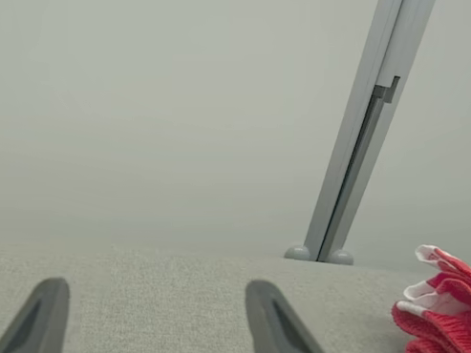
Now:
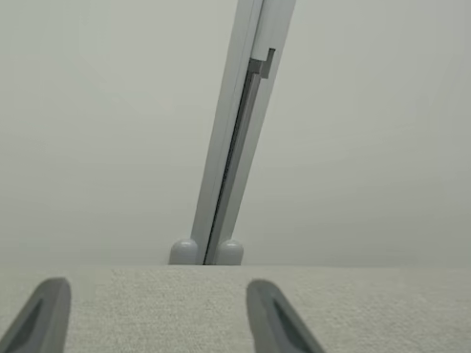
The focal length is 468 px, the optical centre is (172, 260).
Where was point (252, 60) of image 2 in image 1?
[377, 86]
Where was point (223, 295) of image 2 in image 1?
[344, 281]
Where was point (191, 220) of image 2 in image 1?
[307, 226]
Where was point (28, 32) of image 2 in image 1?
[185, 61]
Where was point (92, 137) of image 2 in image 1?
[227, 149]
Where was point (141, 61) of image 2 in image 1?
[277, 85]
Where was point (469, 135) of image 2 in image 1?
out of view
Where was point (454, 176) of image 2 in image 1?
out of view
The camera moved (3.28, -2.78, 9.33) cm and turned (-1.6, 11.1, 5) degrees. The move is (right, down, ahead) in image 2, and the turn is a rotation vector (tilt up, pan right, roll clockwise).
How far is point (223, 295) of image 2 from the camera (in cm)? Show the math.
In image 1: (344, 281)
Lens distortion: small
Without the rotation = (344, 281) rotated by (1.6, -11.1, -5) degrees = (247, 257)
Disparity in y = 257 − 295 = -38 px
Pixels from centre = 257 − 260 = -3 px
Depth = (focal length × move down − pixels from centre × move ahead) ÷ disparity = (468 × (-2.78) − (-3) × 9.33) ÷ (-38) = (-1301.04 − (-27.99)) ÷ (-38) = -1273.05 ÷ (-38) = 33.5 cm
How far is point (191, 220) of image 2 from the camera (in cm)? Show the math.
In image 1: (307, 226)
Lens distortion: small
Without the rotation = (307, 226) rotated by (1.6, -11.1, -5) degrees = (209, 207)
Disparity in x = 209 − 191 = 18 px
Pixels from centre = 209 − 172 = 37 px
Depth = (focal length × move right − pixels from centre × move ahead) ÷ disparity = (468 × 3.28 − 37 × 9.33) ÷ 18 = (1535.04 − 345.21) ÷ 18 = 1189.83 ÷ 18 = 66.1 cm
